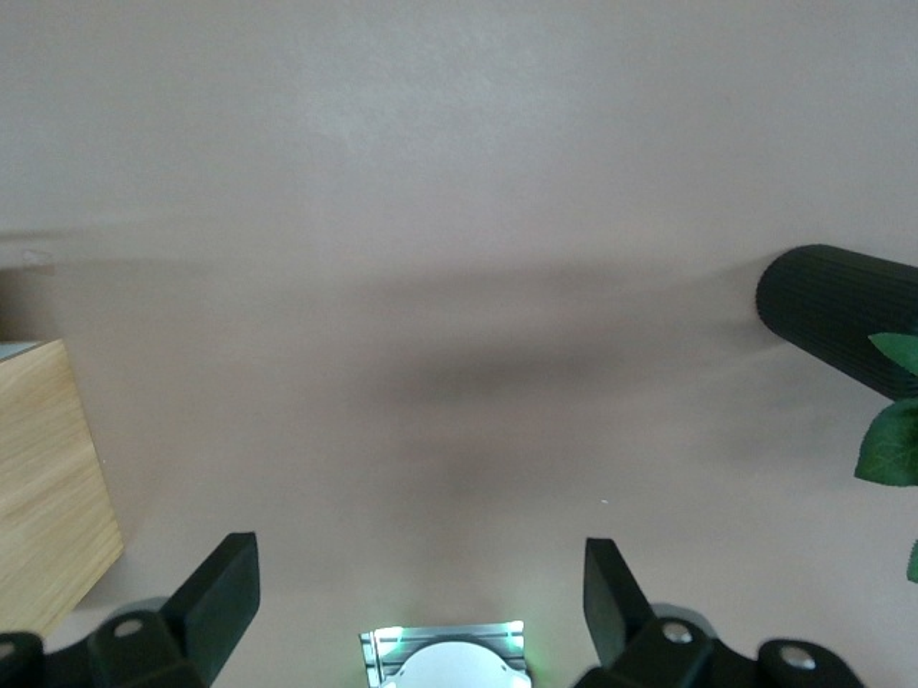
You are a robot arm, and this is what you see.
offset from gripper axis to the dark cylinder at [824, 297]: right 29.7 cm and up 6.6 cm
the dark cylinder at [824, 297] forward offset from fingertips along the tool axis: 27.4 cm
